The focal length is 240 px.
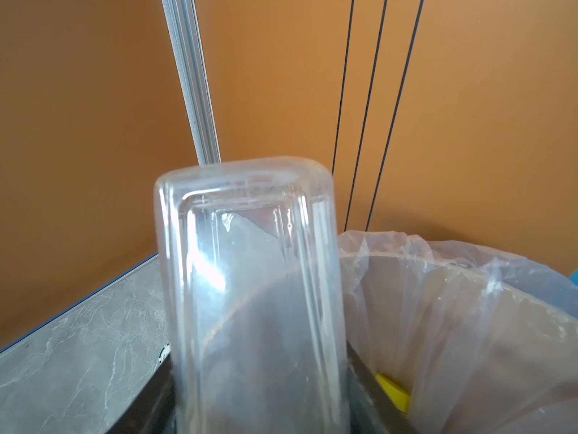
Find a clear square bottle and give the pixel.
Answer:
[251,281]

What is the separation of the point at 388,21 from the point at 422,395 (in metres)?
0.33

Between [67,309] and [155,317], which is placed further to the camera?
[67,309]

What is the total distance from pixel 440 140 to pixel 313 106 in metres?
0.17

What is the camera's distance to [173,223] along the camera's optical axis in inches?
2.56

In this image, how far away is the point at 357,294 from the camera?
0.18m

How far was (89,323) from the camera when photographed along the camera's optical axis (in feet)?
1.38

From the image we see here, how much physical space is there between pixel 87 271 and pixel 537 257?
2.430 ft

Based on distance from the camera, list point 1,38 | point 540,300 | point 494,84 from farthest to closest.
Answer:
point 1,38 > point 494,84 > point 540,300

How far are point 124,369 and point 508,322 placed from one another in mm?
475

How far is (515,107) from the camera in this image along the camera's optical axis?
24.4 cm

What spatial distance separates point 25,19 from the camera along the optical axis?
0.30 metres

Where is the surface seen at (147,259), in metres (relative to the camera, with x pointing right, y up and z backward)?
(-0.368, -0.102, -0.596)

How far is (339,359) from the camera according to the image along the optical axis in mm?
73

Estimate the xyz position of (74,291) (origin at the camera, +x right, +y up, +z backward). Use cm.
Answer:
(-47.2, -15.4, -49.1)

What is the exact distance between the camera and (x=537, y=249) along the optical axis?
286 millimetres

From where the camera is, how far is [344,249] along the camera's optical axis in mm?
170

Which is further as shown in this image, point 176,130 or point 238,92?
point 176,130
